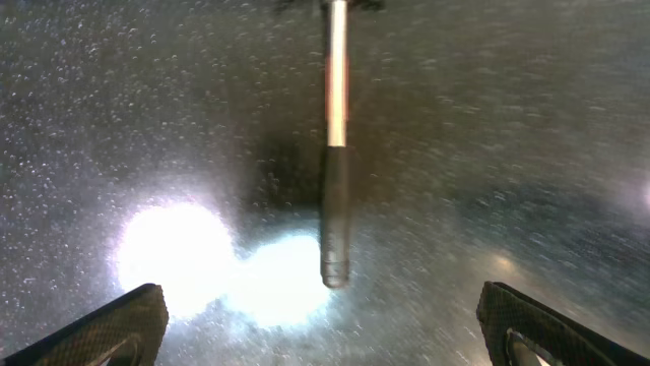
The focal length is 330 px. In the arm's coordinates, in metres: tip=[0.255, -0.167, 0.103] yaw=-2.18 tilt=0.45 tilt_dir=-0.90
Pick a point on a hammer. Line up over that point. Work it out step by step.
Hammer: pixel (333, 193)
Spot straight below the gripper: (302, 226)
Gap right in the image ≈ 0.016 m
Gap up in the image ≈ 0.020 m
Image right, in the arm's axes = (cos(yaw), sin(yaw)) = (cos(-2.18), sin(-2.18)) = (-0.572, -0.820)
Image up, in the arm's axes = (-sin(yaw), cos(yaw)) = (0.820, -0.572)
Move = gap right * image right + gap up * image up = 0.016 * (-0.572, -0.820) + 0.020 * (0.820, -0.572) = (0.007, -0.025) m
Goal = tip + move = (0.255, -0.167) + (0.007, -0.025) = (0.262, -0.192) m
Distance to move = sqrt(0.007^2 + (-0.025)^2) = 0.026 m
Already lined up (within 0.02 m)? 0.026 >= 0.02, so no
